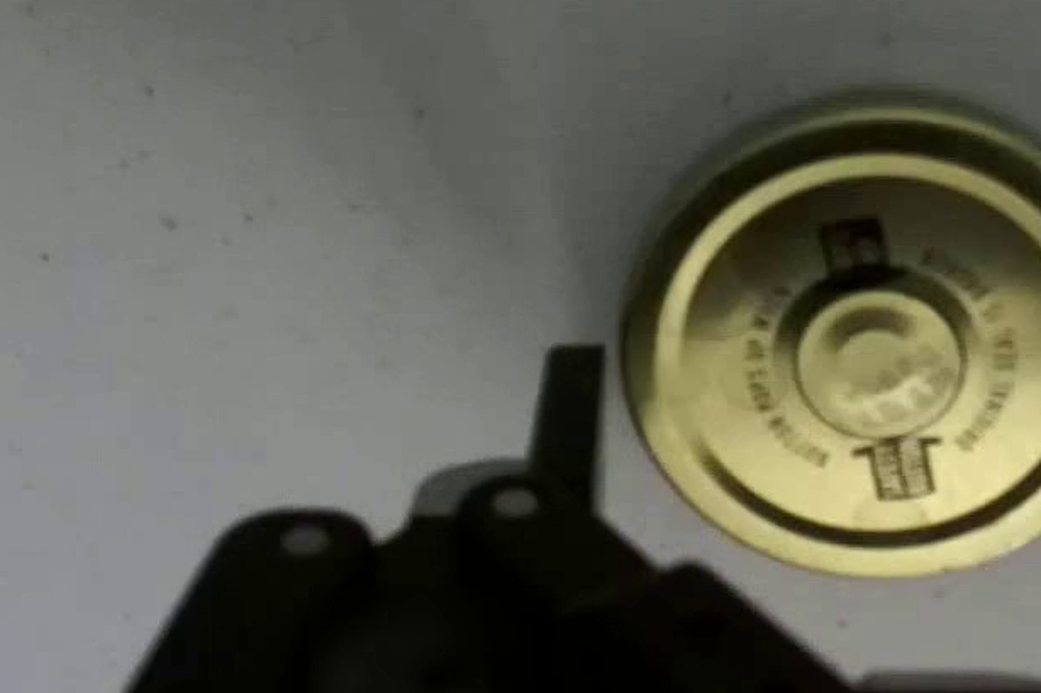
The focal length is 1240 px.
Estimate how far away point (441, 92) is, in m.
0.161
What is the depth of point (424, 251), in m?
0.169
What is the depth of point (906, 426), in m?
0.158
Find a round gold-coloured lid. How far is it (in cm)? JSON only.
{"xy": [887, 341], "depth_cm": 15.4}
